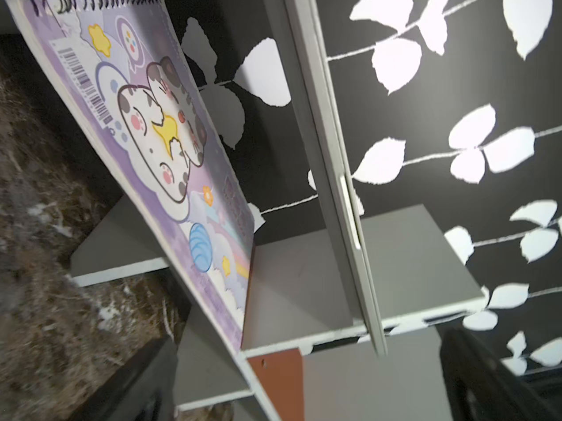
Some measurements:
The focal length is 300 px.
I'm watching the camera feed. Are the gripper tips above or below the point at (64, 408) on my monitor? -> Above.
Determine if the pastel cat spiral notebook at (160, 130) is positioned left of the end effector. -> Yes.
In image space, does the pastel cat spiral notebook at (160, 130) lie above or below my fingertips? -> Above.
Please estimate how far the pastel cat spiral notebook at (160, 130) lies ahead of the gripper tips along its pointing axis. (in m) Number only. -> 0.167
